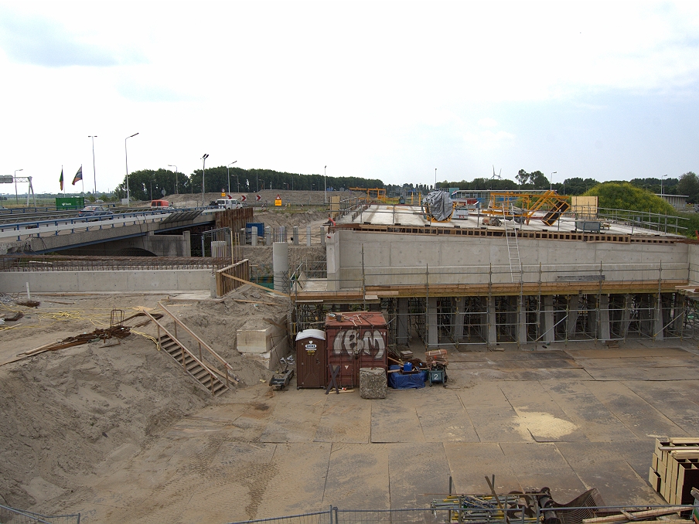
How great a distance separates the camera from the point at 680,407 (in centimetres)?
1574

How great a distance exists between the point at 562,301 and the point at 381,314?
38.6ft

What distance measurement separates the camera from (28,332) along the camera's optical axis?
17.2m

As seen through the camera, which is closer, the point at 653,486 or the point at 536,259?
the point at 653,486

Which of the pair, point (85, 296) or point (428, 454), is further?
point (85, 296)

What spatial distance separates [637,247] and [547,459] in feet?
61.0

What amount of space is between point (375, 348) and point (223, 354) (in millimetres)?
5481

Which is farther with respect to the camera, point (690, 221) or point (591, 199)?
point (690, 221)

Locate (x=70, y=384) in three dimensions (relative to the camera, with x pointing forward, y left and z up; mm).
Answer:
(13724, 7681, -3381)

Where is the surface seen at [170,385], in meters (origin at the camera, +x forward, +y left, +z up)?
(15.45, 5.57, -3.84)

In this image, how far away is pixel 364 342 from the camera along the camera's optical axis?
17.4 m

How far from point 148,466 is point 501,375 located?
507 inches

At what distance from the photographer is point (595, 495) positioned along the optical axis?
32.4 feet

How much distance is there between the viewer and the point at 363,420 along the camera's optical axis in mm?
15034

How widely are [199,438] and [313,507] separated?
4.44 metres

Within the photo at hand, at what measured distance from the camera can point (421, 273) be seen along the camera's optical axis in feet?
82.0

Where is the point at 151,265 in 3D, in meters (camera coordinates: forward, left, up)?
(24.42, 9.71, -0.17)

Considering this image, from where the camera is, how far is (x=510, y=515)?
9.74m

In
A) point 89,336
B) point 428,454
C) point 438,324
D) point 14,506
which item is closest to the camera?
point 14,506

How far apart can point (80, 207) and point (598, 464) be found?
55148 mm

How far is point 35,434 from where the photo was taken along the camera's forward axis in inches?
457

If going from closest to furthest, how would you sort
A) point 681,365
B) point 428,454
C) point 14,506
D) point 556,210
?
point 14,506
point 428,454
point 681,365
point 556,210

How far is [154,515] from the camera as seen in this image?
10223 millimetres
